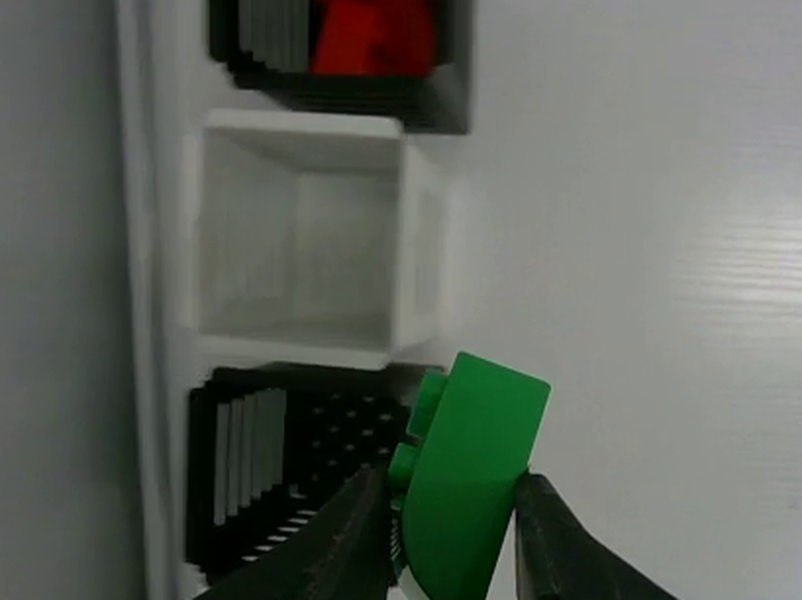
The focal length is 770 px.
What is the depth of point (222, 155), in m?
0.283
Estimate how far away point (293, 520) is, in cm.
36.4
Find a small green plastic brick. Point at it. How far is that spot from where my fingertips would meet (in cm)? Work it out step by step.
Where the fingertips would meet: at (453, 486), depth ≈ 14.9 cm
Small green plastic brick: at (479, 446), depth ≈ 14.2 cm
Ahead = object depth − fingertip depth = 14.2 − 14.9 = -0.7 cm
Right of the fingertips ≈ 0.5 cm
Down from the fingertips ≈ -0.8 cm
Total distance = √(ahead² + right² + down²) = √((-0.7)² + 0.5² + (-0.8)²) = 1.2 cm
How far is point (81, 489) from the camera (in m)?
0.441
